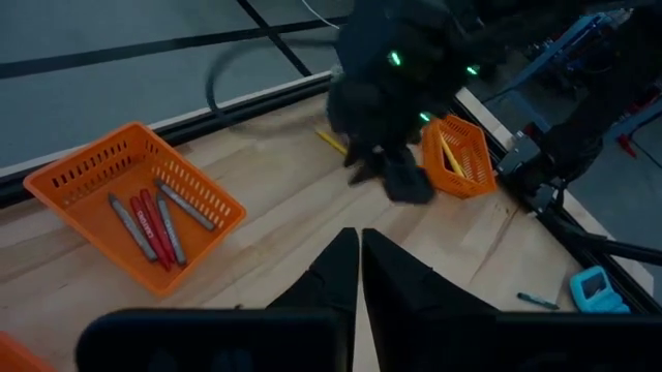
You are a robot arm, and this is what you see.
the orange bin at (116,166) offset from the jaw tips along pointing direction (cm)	24.0
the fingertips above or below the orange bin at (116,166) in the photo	below
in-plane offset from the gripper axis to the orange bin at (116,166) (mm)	left by 240 and down by 42
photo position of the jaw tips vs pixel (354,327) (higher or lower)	higher
